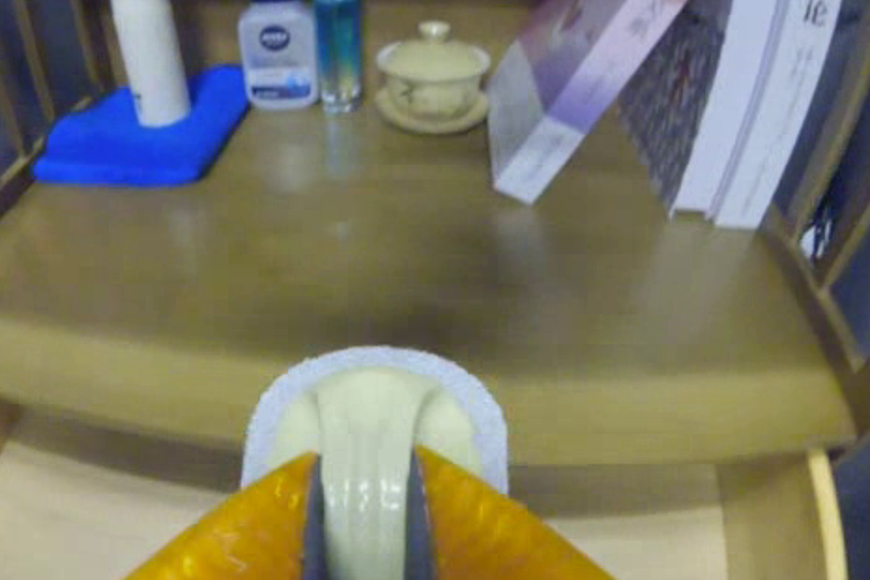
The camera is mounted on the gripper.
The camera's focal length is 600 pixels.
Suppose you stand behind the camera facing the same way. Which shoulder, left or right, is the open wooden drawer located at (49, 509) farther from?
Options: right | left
right
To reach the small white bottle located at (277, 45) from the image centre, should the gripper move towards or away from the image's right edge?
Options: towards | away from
away from
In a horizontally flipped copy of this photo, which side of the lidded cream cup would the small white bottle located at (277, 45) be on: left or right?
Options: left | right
right
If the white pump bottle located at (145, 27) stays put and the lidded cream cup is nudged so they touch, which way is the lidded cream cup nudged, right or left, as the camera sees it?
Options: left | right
left
